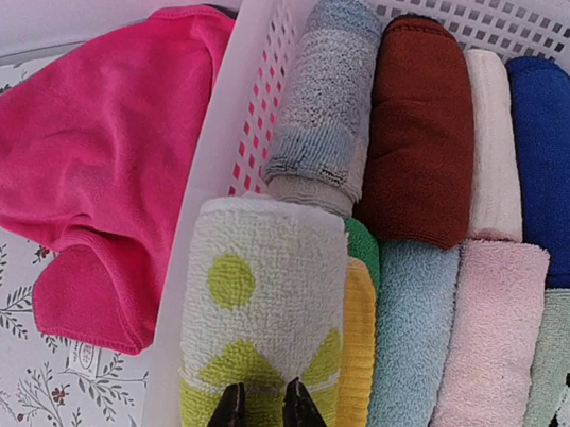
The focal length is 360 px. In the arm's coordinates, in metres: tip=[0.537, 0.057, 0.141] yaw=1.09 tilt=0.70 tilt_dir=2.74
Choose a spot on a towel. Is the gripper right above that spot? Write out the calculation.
Towel: pixel (269, 259)
Going straight down, the gripper lands at: (278, 347)
Gap right in the picture ≈ 0.002 m
Gap up in the picture ≈ 0.039 m
Picture right, in the arm's axes = (cos(yaw), sin(yaw)) = (cos(1.09), sin(1.09)) = (0.462, 0.887)
Picture up, in the arm's axes = (-sin(yaw), cos(yaw)) = (-0.887, 0.462)
Move = gap right × picture right + gap up × picture up = 0.002 × (0.462, 0.887) + 0.039 × (-0.887, 0.462) = (-0.034, 0.020) m
New position = tip + move = (0.537, 0.057) + (-0.034, 0.020) = (0.503, 0.077) m
Distance to move = √((-0.034)² + 0.020²) = 0.039 m
Lined up (within 0.02 m)? 0.039 ≥ 0.02, so no
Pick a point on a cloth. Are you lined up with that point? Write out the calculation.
Cloth: pixel (558, 219)
Going straight down, the gripper lands at: (278, 347)
Gap right in the picture ≈ 0.168 m
Gap up in the picture ≈ 0.060 m
Picture right, in the arm's axes = (cos(yaw), sin(yaw)) = (cos(1.09), sin(1.09)) = (0.462, 0.887)
Picture up, in the arm's axes = (-sin(yaw), cos(yaw)) = (-0.887, 0.462)
Move = gap right × picture right + gap up × picture up = 0.168 × (0.462, 0.887) + 0.060 × (-0.887, 0.462) = (0.024, 0.177) m
New position = tip + move = (0.537, 0.057) + (0.024, 0.177) = (0.561, 0.234) m
Distance to move = √(0.024² + 0.177²) = 0.179 m
Lined up (within 0.02 m)? 0.179 ≥ 0.02, so no
